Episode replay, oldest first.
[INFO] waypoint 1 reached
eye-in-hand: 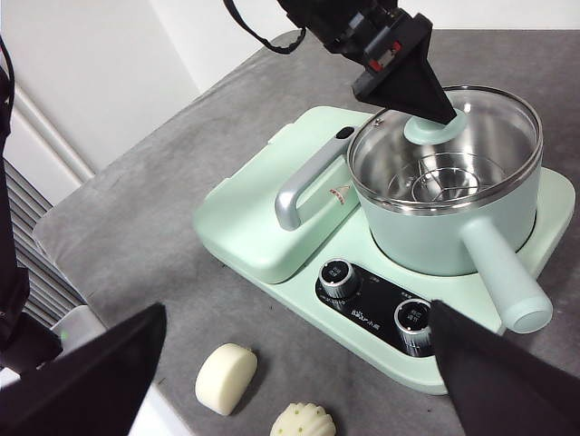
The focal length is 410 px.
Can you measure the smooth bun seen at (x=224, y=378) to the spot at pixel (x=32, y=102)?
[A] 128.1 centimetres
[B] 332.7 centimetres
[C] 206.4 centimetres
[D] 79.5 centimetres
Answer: A
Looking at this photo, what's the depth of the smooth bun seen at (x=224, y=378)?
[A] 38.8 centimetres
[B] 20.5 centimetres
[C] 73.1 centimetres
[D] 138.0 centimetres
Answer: A
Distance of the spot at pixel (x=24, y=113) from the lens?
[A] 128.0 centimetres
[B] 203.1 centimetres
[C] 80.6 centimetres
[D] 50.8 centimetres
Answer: A
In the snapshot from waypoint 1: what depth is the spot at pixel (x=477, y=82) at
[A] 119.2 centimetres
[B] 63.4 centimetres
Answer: B
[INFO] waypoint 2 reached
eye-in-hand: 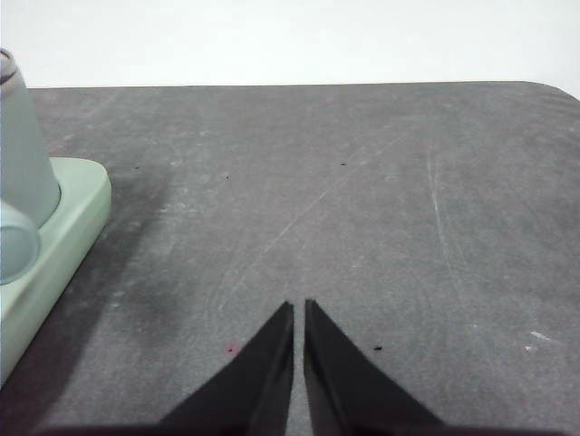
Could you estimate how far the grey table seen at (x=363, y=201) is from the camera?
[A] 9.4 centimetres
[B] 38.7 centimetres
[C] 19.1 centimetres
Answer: B
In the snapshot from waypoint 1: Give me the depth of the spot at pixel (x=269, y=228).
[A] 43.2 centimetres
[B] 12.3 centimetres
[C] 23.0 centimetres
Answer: A
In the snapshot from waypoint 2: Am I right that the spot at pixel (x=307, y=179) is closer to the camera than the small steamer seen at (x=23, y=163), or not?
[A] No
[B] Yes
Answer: A
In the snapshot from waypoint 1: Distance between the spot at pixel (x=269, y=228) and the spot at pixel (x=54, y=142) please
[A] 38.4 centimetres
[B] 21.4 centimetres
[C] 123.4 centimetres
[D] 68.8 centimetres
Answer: C
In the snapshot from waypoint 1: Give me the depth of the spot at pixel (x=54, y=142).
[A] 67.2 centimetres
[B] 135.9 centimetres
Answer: B
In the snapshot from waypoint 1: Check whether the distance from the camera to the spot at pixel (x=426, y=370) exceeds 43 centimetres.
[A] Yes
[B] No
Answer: B
